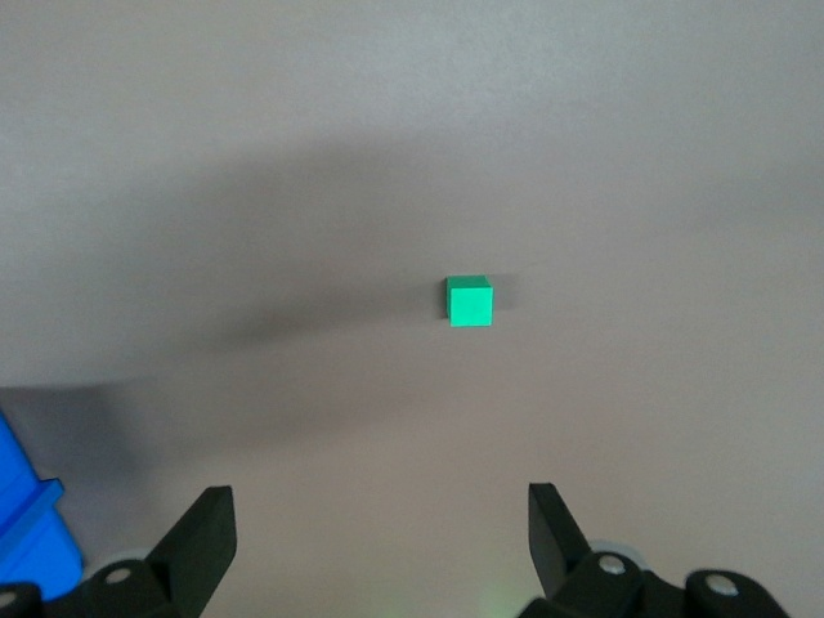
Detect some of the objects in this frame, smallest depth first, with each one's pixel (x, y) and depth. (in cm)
green cube: [469, 298]; 42.2 cm
blue plastic bin: [36, 546]; 48.8 cm

